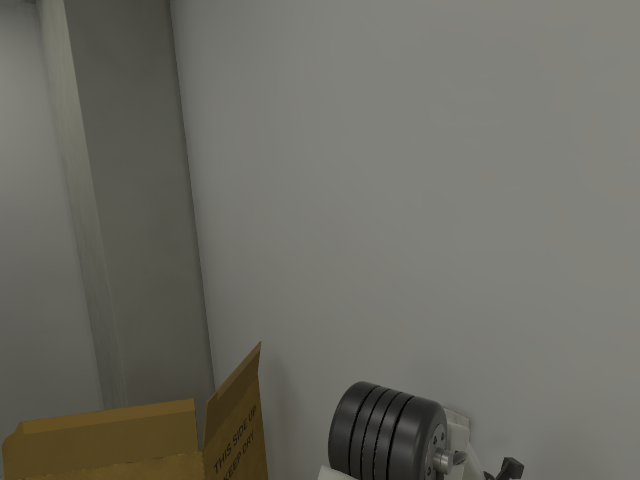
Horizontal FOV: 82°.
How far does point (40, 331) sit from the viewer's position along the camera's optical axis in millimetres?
2159

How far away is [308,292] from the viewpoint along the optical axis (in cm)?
128.6

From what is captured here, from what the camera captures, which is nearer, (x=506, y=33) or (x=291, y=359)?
(x=506, y=33)

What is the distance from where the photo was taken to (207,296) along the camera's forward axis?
1964 mm

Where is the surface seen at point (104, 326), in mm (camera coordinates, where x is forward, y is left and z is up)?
(1934, 1128, -453)

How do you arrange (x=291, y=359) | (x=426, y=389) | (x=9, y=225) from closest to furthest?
(x=426, y=389) < (x=291, y=359) < (x=9, y=225)

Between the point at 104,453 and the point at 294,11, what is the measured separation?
4.694 ft

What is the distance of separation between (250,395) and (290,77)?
1182 mm

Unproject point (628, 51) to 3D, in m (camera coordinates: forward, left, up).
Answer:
(0.571, -0.477, 0.291)

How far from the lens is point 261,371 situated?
1.635 meters

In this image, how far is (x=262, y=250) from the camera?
58.00 inches

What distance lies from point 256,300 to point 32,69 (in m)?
1.848

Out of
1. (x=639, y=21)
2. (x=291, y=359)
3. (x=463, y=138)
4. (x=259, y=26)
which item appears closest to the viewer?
(x=639, y=21)

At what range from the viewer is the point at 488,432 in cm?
84.9

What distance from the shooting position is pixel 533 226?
2.332ft

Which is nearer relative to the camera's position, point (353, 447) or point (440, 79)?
point (353, 447)

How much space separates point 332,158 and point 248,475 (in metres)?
1.235

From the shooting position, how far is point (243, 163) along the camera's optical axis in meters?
1.481

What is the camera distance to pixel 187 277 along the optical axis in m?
1.925

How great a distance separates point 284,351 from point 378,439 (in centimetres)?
125.5

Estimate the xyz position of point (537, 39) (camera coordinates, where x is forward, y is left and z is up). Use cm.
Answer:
(65.9, -38.8, 35.8)

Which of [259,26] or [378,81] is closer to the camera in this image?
[378,81]

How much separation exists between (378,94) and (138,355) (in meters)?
1.631
